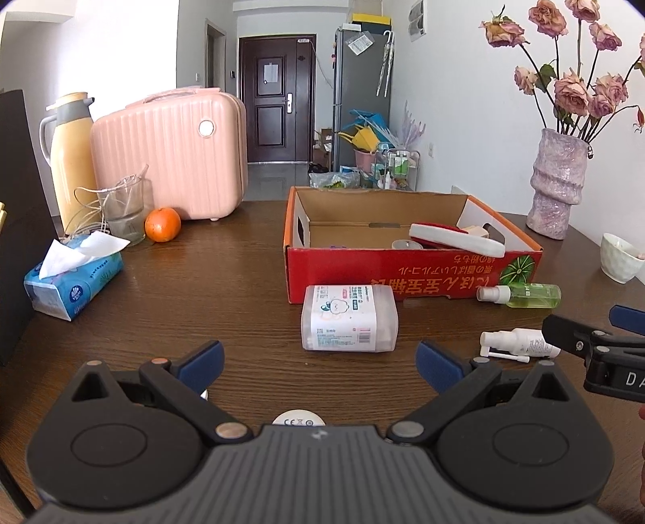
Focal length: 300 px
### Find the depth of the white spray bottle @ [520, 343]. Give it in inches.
Roughly 9.6 inches.

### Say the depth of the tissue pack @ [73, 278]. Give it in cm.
Roughly 27.8 centimetres.

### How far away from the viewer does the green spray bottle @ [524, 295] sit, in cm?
Roughly 30.9 centimetres.

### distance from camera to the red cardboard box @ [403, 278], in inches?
Roughly 12.5 inches.

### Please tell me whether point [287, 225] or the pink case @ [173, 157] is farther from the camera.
The pink case @ [173, 157].

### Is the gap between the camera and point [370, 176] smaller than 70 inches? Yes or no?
No.

